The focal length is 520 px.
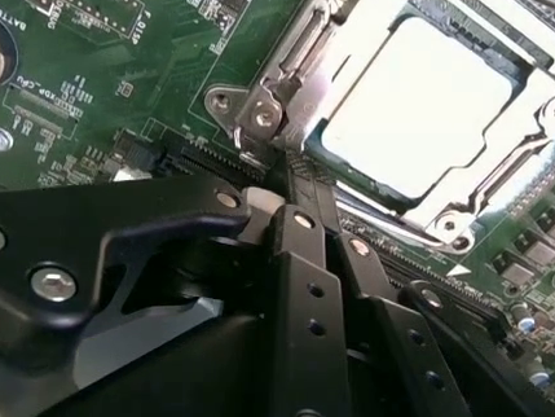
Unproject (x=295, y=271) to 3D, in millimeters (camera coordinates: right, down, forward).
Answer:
(3, 11, 94)

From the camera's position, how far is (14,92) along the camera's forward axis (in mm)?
147

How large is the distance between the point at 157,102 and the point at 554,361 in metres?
0.18

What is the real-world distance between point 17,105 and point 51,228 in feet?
0.30

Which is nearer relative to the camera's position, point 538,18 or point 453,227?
point 538,18

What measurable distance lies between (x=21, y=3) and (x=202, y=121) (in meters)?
0.06

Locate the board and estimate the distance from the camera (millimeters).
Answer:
(137, 35), 140 millimeters

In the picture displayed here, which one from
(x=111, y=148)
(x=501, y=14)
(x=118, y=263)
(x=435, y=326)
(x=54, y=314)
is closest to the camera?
(x=54, y=314)

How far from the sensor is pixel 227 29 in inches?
5.48

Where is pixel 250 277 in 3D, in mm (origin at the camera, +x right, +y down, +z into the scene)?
(-6, 15, 112)

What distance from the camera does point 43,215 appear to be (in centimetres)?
7.9

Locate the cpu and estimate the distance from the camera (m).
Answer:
(427, 100), 0.142 m

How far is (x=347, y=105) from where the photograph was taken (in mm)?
143

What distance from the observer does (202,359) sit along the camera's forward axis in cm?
7.4

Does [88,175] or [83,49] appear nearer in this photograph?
[83,49]

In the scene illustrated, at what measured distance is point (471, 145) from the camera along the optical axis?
15.1cm

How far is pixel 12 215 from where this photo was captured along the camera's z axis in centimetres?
7.5

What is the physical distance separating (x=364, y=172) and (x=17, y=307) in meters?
0.11

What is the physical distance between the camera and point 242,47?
5.59 inches
